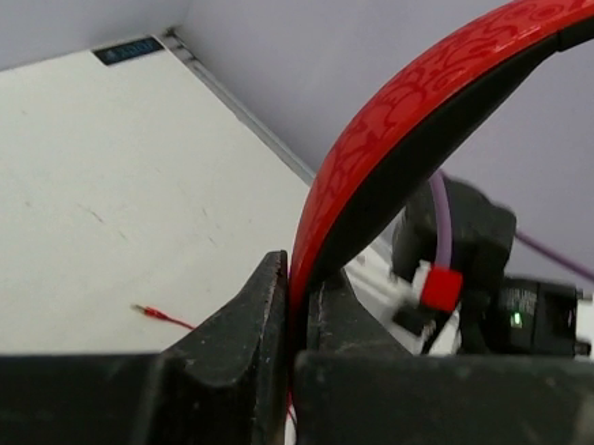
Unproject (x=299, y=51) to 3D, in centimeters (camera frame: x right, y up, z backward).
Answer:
(0.3, 24.8, -76.6)

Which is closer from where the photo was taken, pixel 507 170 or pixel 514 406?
pixel 514 406

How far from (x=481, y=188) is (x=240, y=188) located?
322 mm

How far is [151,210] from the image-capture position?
0.64 meters

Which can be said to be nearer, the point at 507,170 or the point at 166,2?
the point at 507,170

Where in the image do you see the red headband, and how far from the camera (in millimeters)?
[444, 93], 97 millimeters

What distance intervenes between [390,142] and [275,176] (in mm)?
663

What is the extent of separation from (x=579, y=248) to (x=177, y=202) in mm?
509

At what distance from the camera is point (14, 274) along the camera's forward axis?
1.740 feet

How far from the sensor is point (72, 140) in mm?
646

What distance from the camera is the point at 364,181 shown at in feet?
0.34

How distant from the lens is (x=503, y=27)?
97mm

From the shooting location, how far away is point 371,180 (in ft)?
0.34

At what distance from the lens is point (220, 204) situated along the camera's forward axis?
0.69m

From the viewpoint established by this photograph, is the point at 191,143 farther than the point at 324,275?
Yes

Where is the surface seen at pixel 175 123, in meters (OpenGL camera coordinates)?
(-0.165, 0.136, -0.732)

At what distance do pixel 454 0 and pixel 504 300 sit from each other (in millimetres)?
407

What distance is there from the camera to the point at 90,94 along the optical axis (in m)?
0.70
